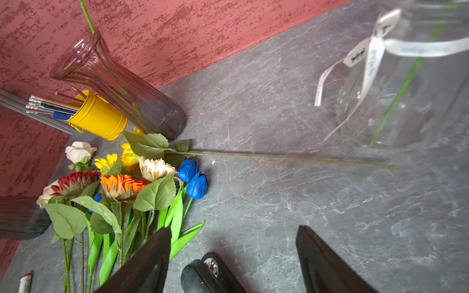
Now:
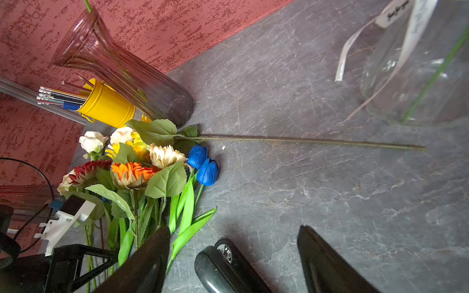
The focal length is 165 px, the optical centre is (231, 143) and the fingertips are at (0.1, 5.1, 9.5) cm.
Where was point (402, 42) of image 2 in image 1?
[362, 80]
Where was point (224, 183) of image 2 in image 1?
[213, 197]
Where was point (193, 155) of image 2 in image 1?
[183, 169]
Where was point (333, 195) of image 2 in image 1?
[313, 209]
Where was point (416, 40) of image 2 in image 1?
[372, 80]
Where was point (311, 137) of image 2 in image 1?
[294, 155]
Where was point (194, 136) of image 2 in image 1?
[185, 151]
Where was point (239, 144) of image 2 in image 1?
[228, 159]
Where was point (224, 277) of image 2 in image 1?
[210, 290]
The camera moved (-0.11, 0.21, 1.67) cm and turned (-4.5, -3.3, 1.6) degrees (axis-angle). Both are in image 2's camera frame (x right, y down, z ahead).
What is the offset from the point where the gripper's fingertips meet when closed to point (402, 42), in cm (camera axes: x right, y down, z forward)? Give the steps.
Match in image 1: (362, 80)
Lens distortion: small
Corrected for the turn = (362, 80) rotated by (4.5, 3.3, -1.6) degrees = (381, 57)
Shift in x = 381 - 402 = -21 px
Pixels from centre = 381 - 231 = 150 px
Depth = (focal length × move right - pixels from centre × move ahead) / shift = (165 × (-0.11) - 150 × 1.67) / (-21) = (-18.15 - 250.5) / (-21) = -268.65 / (-21) = 12.8 cm
Right of the camera ≈ 13.4 cm
Down from the camera ≈ -7.3 cm
Offset = (right, down, depth) - fingertips = (13.4, -7.3, 12.8) - (0.1, 5.1, 9.5) = (13.3, -12.4, 3.3) cm
Between the fingers? no
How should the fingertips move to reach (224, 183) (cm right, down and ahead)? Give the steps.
Match in image 1: (213, 197)
Lens distortion: small
Corrected for the turn = (213, 197) rotated by (4.5, 3.3, -1.6) degrees = (224, 183)
Shift in x = 224 - 224 = 0 px, too small to triangulate
Depth by eye ≈ 28.4 cm
Right of the camera ≈ -1.1 cm
Down from the camera ≈ 6.4 cm
Offset = (right, down, depth) - fingertips = (-1.1, 6.4, 28.4) - (0.1, 5.1, 9.5) = (-1.2, 1.3, 18.9) cm
Between the fingers? no
